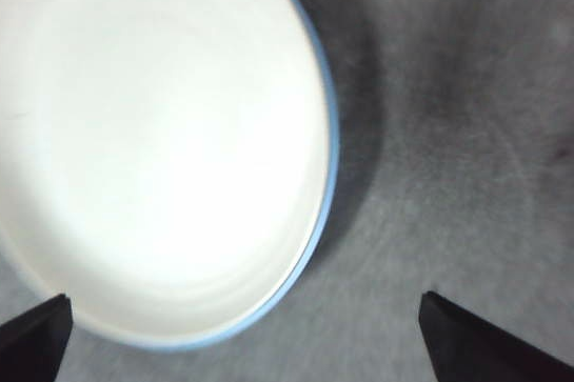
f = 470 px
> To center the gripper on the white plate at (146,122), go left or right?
left
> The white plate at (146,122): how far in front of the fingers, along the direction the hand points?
13.0 cm
